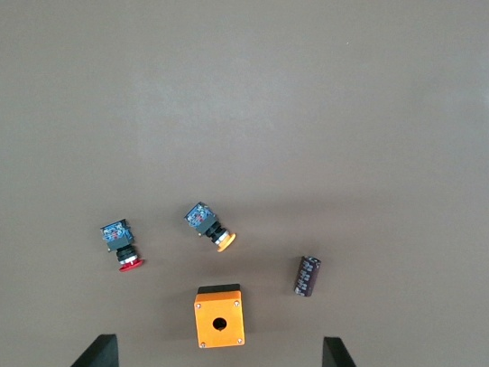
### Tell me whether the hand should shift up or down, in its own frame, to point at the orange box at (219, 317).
down

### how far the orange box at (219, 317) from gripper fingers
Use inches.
15.0 inches

